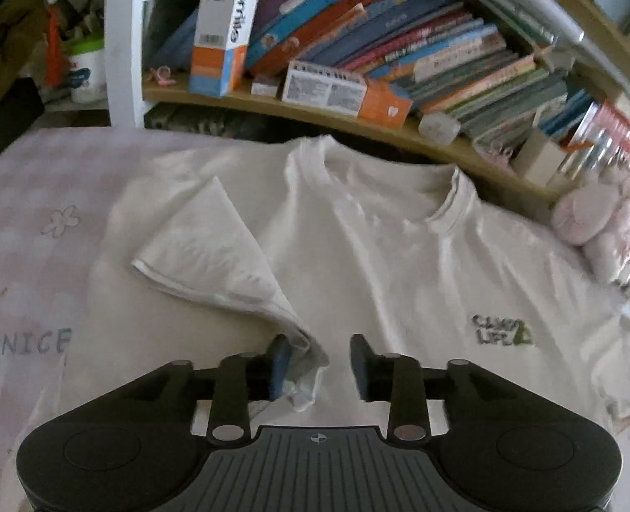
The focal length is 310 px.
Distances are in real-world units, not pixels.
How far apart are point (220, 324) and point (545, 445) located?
0.162 meters

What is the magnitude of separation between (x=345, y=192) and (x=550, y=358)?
0.246 m

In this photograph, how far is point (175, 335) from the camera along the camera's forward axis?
15.7cm

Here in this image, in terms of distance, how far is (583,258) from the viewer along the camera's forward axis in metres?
0.354

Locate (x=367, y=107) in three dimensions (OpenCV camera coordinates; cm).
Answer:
(5.8, -16.6, 31.7)

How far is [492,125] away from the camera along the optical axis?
0.361 metres

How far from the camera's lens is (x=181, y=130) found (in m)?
0.353

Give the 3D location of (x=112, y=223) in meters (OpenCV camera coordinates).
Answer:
(-0.148, -0.025, 0.191)

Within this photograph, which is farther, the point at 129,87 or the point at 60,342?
the point at 129,87

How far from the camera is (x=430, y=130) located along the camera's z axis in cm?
33.7

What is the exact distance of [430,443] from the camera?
5.4 cm

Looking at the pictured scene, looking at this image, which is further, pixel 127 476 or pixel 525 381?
pixel 525 381

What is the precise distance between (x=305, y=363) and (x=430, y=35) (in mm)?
369

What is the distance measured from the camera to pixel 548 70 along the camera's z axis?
0.948ft

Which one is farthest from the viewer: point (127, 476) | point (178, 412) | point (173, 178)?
point (173, 178)

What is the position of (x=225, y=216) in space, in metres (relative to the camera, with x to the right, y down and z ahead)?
(-0.062, -0.028, 0.206)

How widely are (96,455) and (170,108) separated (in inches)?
15.93

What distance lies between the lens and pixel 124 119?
0.939ft

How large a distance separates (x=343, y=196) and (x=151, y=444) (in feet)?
0.810

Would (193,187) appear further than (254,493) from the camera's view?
Yes

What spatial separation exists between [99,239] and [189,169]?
3.92 inches

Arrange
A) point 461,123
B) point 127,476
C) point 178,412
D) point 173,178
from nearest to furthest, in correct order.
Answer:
point 127,476, point 178,412, point 173,178, point 461,123

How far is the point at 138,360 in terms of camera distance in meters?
0.142
